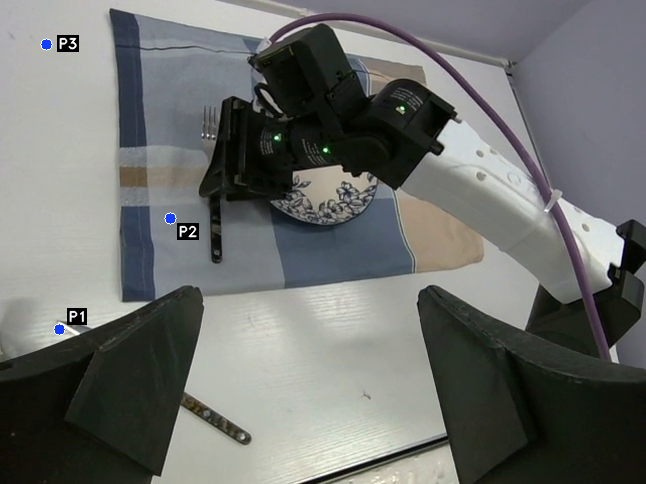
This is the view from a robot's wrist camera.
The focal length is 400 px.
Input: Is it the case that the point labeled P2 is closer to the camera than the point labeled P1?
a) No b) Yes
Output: a
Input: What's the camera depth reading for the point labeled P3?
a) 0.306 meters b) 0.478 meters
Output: b
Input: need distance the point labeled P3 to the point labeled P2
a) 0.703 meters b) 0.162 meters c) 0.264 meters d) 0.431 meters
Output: c
